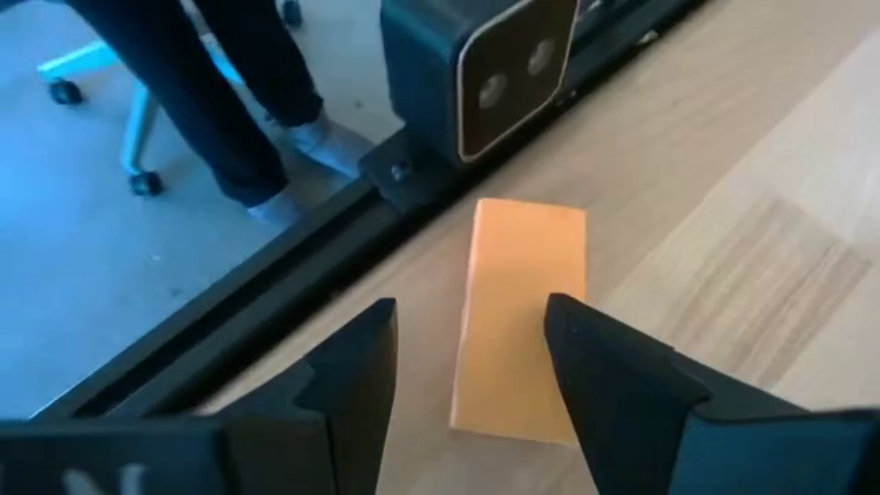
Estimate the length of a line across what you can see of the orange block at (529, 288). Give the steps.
Physical span ≈ 6.0 cm
Endpoints: (513, 436), (539, 204)
Apparent span = √((539 - 513)² + (436 - 204)²) = 233 px
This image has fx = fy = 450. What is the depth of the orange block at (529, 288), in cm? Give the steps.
Depth = focal length · physical span / apparent span = 450 · 6.0 / 233 = 11.6 cm
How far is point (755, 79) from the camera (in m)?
0.157
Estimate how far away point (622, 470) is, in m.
0.077
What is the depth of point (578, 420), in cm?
9.6
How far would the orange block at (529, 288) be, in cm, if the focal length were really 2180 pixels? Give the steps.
Depth = focal length · physical span / apparent span = 2180 · 6.0 / 233 = 56.1 cm
